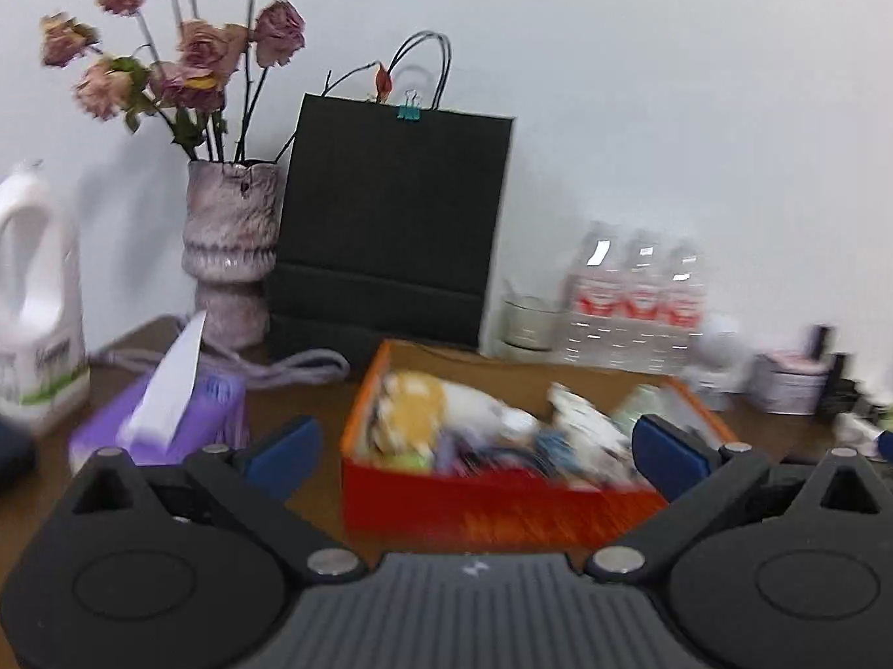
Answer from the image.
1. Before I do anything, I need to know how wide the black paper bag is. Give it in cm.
around 24.6 centimetres
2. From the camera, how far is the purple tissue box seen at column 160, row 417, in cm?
around 26.1 centimetres
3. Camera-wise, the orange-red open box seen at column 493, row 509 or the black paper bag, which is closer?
the orange-red open box
